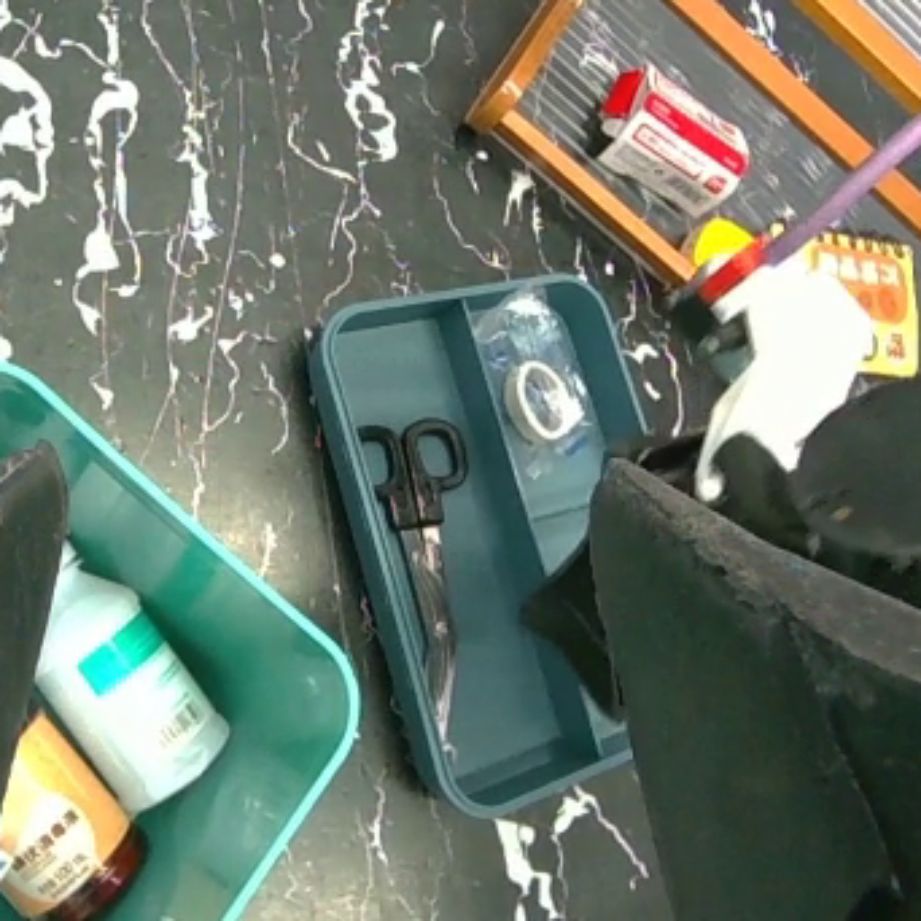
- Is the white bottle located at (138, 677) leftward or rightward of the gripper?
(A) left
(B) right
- A
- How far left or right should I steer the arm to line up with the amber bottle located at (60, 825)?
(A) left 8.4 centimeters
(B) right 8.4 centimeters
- A
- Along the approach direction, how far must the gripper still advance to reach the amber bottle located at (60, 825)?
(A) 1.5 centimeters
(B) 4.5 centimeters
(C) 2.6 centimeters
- A
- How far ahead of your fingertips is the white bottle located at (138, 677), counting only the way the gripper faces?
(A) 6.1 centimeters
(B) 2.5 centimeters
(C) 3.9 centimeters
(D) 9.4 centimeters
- A
